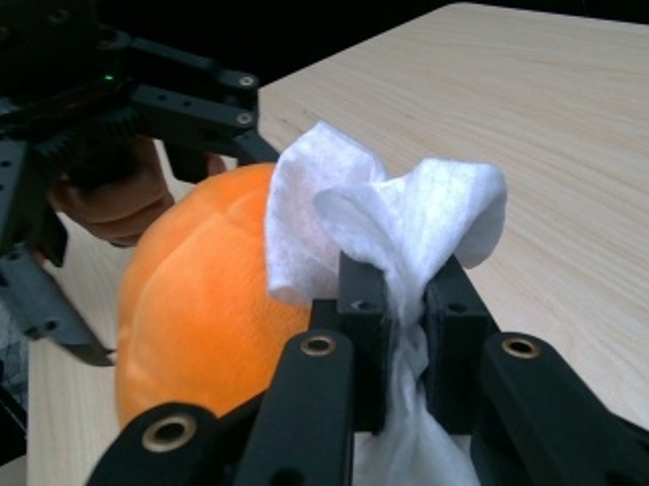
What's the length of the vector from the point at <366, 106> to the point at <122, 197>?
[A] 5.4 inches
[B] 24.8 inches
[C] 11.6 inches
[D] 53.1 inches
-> [C]
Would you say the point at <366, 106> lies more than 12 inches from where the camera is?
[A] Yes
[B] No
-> [A]
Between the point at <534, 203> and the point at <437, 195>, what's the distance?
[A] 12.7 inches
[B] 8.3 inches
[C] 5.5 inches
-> [B]
